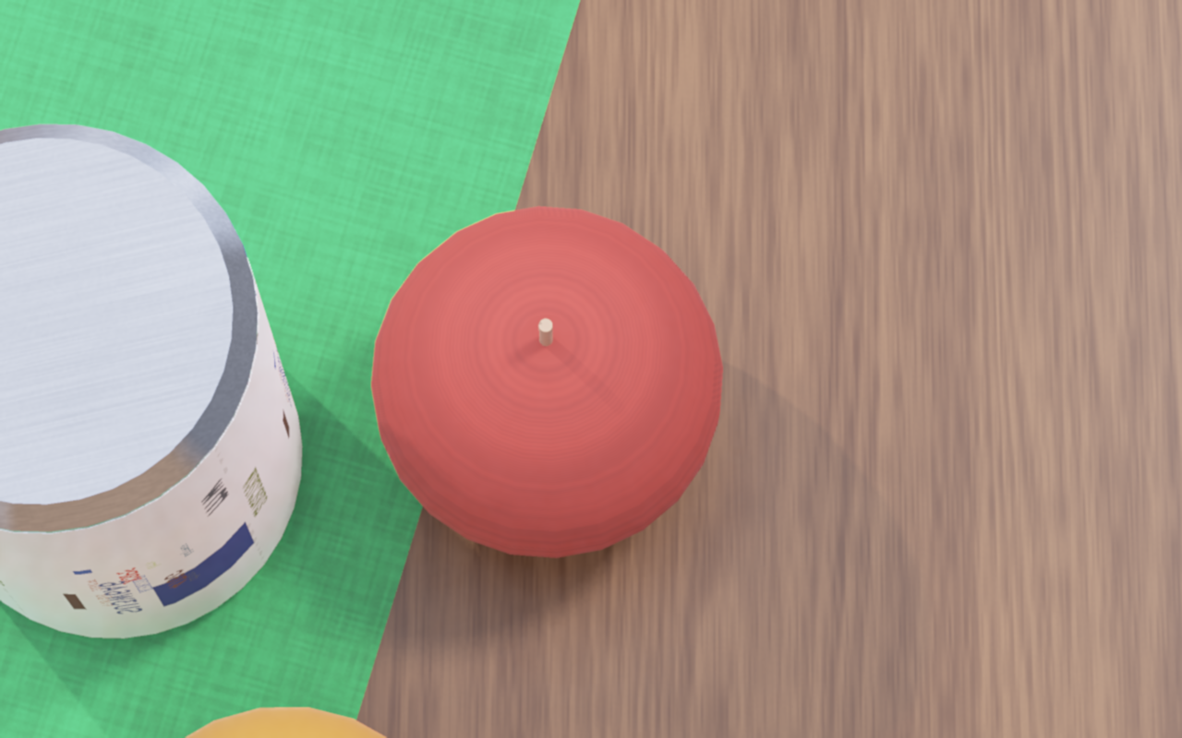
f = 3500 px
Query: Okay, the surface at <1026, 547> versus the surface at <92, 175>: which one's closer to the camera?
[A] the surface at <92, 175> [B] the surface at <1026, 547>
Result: A
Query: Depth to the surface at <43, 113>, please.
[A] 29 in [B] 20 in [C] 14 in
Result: A
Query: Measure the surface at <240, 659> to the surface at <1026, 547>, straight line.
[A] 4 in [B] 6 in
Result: B
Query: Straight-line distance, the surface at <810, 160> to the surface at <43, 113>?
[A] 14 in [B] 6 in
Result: B
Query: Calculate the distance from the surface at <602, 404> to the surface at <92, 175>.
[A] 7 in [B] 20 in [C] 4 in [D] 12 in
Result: C
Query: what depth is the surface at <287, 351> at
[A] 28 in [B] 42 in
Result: A
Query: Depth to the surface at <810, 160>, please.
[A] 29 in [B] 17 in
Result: A
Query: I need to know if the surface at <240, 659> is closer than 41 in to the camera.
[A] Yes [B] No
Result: A
